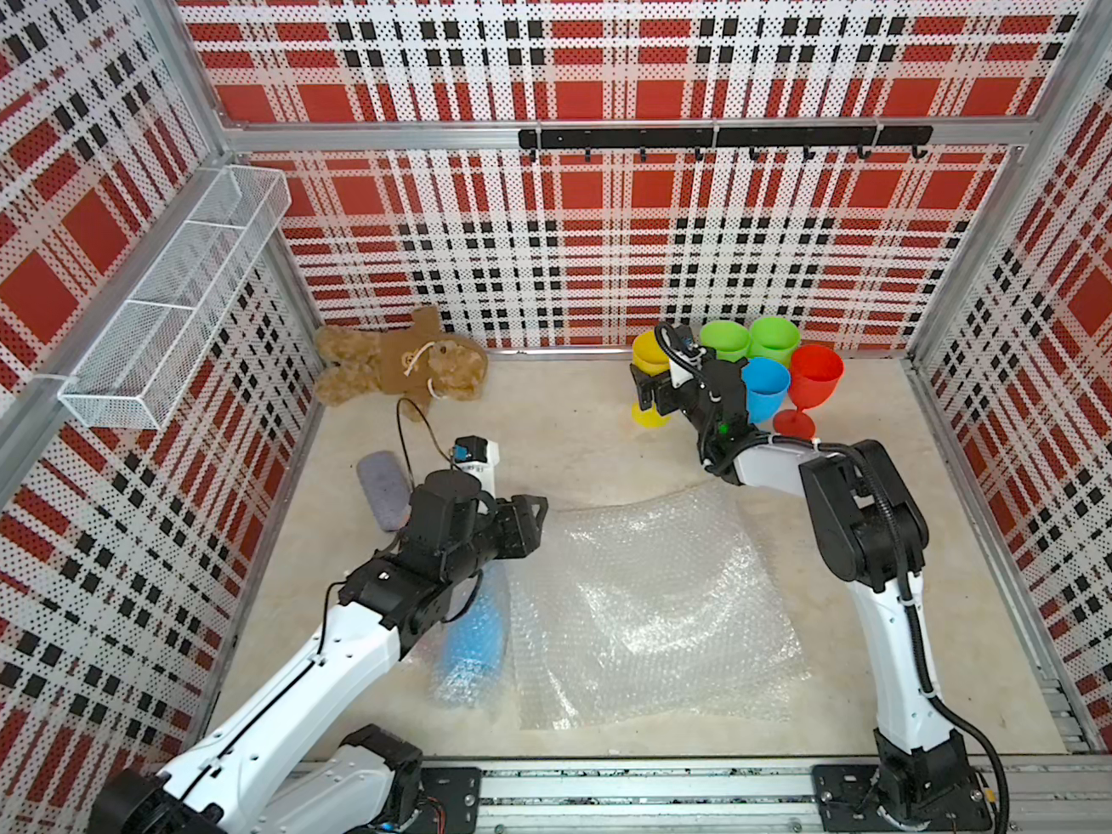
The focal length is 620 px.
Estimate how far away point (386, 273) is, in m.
1.136
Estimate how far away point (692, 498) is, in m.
0.977
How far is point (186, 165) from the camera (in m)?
0.862
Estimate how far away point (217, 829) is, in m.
0.395
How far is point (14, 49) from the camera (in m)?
0.607
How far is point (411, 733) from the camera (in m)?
0.809
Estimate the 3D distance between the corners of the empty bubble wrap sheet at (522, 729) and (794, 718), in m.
0.356
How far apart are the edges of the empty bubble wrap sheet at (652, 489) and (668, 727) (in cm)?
34.4
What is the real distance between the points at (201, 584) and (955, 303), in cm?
131.4
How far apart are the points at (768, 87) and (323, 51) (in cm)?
61.2
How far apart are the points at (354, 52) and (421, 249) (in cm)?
32.6
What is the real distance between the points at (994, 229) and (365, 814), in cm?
118.4
